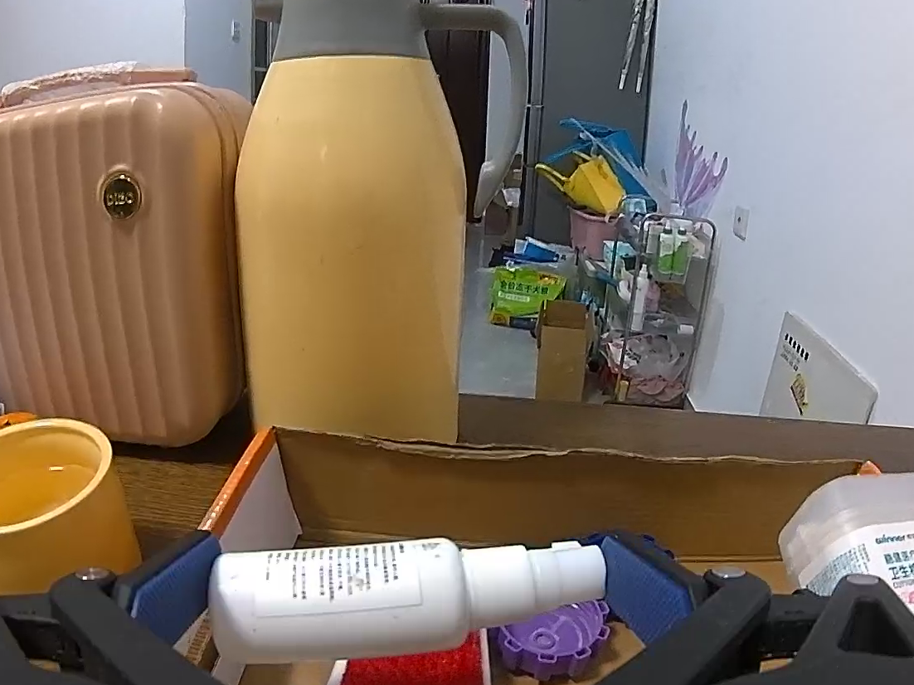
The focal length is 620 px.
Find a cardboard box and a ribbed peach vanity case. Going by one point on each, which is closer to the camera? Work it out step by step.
Cardboard box: pixel (565, 322), depth ≈ 202.9 cm
Ribbed peach vanity case: pixel (53, 235), depth ≈ 31.8 cm
Depths: 31.8 < 202.9
Closer to the camera: ribbed peach vanity case
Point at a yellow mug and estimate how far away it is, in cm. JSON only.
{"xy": [31, 501], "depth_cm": 28.0}
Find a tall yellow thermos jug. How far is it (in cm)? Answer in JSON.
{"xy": [353, 176], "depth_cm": 30.6}
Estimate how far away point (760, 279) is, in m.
1.41
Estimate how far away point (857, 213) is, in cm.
95.3
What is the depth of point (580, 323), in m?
2.01
